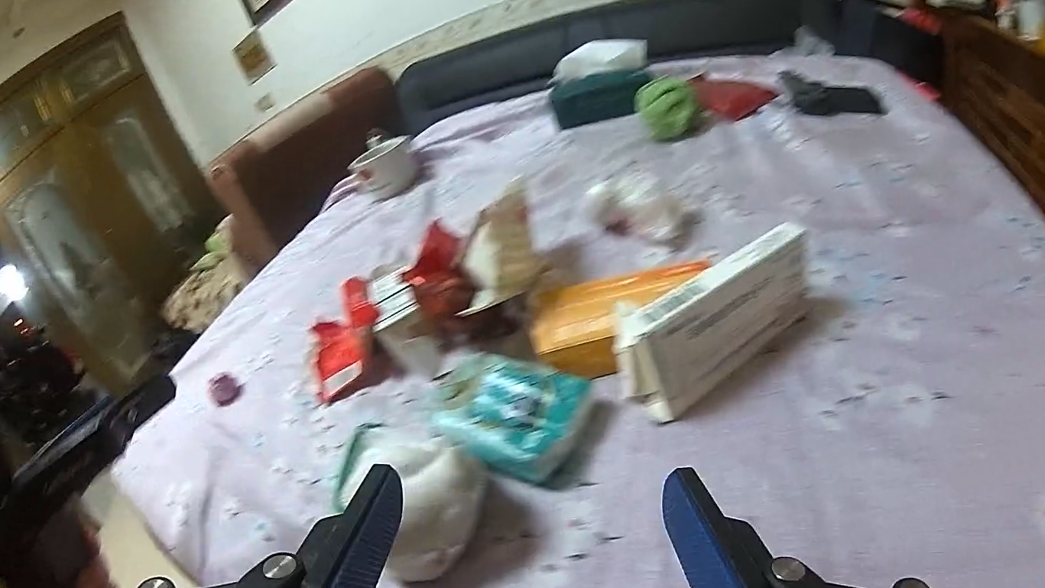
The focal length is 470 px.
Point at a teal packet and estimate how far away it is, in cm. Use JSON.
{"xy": [517, 407], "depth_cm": 22.2}
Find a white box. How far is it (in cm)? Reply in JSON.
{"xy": [723, 311], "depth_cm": 18.9}
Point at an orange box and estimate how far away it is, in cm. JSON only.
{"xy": [602, 311], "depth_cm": 25.1}
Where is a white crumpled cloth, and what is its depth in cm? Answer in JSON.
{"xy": [432, 501], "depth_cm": 18.0}
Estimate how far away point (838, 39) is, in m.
0.977
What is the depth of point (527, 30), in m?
1.549
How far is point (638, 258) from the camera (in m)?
0.325
